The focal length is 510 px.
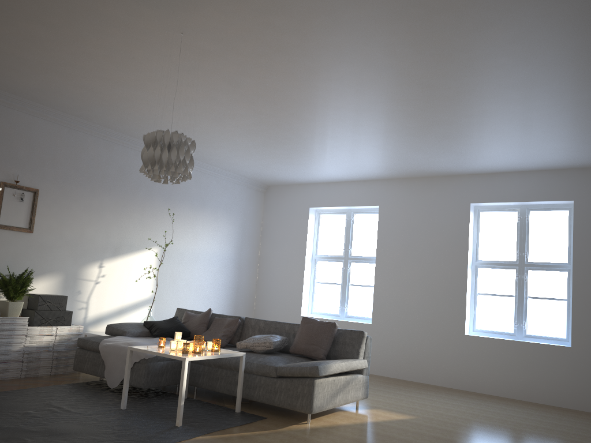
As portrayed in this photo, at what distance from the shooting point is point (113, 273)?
6.22m

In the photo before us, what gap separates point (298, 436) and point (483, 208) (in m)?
4.34

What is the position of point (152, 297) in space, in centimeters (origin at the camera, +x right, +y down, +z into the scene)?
(-188, 89, 670)

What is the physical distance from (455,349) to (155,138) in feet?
16.0

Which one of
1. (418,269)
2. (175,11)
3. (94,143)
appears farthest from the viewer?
(418,269)

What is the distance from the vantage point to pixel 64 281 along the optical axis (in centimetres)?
568

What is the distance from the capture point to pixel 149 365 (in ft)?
15.2

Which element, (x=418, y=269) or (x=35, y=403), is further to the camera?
(x=418, y=269)

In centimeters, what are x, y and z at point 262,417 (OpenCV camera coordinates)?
(-28, 156, 425)

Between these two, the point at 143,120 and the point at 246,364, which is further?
the point at 143,120

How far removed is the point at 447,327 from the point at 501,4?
15.2ft

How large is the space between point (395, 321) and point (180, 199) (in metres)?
3.43

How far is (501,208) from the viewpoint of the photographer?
6718 mm

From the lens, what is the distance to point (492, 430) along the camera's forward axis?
4.48 meters

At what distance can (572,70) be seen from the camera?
3.65 metres

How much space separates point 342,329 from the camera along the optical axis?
5.04 m

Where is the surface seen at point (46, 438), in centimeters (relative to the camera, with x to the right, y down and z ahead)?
(-160, 134, 328)

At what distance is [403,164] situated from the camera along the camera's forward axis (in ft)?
21.5

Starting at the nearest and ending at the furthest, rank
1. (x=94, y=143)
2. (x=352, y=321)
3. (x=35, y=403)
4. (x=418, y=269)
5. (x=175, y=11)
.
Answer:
(x=175, y=11)
(x=35, y=403)
(x=94, y=143)
(x=418, y=269)
(x=352, y=321)

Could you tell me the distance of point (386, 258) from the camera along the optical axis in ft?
23.9

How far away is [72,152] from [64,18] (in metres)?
2.52

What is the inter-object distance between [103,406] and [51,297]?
1.69 meters

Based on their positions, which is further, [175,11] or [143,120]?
[143,120]
